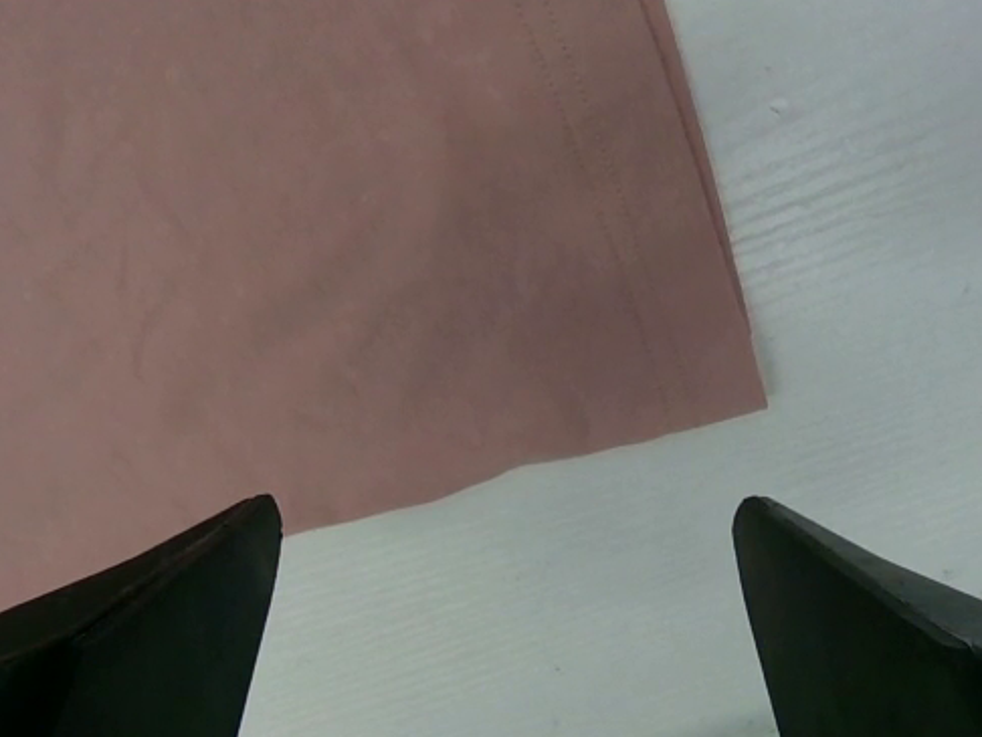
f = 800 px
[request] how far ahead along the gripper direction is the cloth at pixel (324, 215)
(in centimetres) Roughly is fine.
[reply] 9 centimetres
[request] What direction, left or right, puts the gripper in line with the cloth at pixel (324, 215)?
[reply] left
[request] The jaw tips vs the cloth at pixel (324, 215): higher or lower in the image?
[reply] lower
